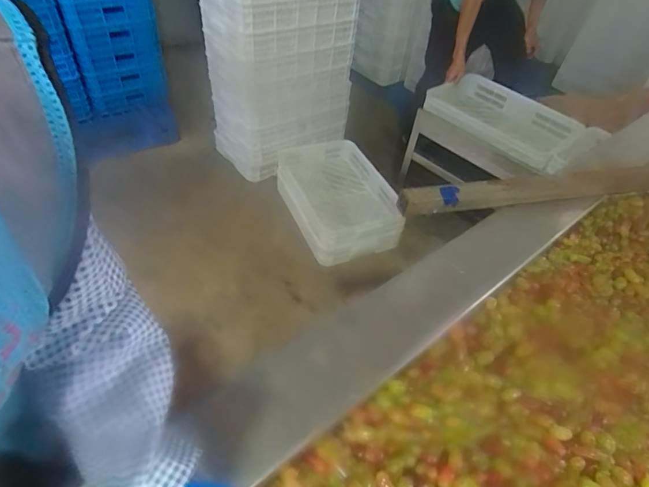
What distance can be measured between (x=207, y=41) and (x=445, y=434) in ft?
6.269

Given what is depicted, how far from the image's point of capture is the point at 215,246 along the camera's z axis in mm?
1827

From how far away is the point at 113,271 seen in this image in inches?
14.27

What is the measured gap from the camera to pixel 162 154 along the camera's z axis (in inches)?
87.46

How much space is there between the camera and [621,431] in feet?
1.819

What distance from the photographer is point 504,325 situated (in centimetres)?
66.4

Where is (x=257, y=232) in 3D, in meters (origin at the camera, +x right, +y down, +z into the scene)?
(-0.301, -0.050, 1.845)

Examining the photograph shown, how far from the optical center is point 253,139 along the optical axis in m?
1.934

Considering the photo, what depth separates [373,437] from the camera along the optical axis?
20.64 inches

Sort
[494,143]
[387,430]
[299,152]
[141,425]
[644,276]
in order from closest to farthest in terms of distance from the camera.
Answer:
[141,425] < [387,430] < [644,276] < [494,143] < [299,152]

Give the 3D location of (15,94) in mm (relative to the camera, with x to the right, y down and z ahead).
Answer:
(-162, -78, 215)

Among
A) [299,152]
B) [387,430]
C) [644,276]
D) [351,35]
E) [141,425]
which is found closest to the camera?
[141,425]

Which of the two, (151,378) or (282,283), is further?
(282,283)

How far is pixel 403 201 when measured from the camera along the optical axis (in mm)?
770

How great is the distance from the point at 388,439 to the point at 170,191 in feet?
5.954

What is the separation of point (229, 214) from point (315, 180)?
43.8cm

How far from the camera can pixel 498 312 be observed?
26.67 inches

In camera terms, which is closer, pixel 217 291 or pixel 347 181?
pixel 217 291

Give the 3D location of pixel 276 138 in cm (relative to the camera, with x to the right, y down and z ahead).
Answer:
(-22.6, -50.1, 193.6)

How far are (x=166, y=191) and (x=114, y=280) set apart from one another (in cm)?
179.5

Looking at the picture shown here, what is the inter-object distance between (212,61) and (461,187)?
5.135ft

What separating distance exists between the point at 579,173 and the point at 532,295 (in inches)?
11.87

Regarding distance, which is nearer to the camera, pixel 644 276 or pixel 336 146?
pixel 644 276
